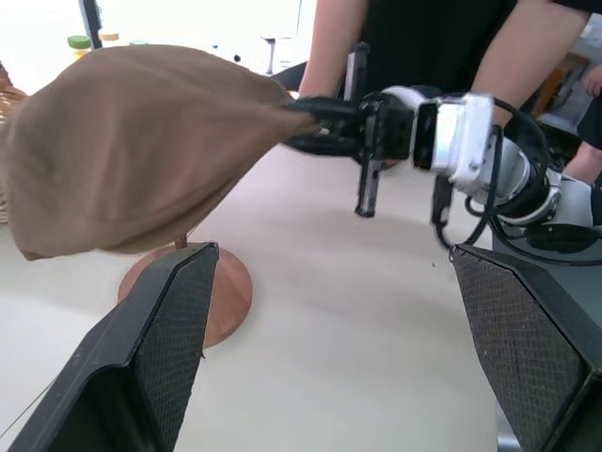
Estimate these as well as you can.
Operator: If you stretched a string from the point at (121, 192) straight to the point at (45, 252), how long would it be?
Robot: roughly 0.073 m
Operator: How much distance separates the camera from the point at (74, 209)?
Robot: roughly 0.226 m
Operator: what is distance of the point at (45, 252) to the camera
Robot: roughly 0.238 m
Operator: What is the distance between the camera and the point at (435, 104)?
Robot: roughly 0.262 m
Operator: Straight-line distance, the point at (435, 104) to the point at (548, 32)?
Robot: roughly 0.398 m
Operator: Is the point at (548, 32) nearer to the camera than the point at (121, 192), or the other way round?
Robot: the point at (121, 192)
